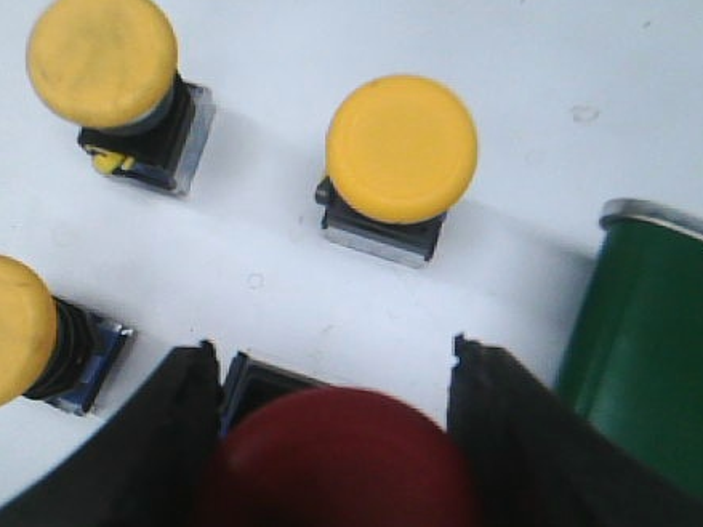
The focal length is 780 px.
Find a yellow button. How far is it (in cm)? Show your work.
Pixel: (402, 133)
Edges: (327, 149), (476, 149)
Size in the image = 476 − 327 = 149 px
True size ≈ 3.7 cm
Depth = focal length × true size ÷ size in the image = 780 × 3.7 ÷ 149 = 19.4 cm
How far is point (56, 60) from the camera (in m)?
0.20
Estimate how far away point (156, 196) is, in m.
0.27
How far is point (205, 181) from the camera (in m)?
0.27
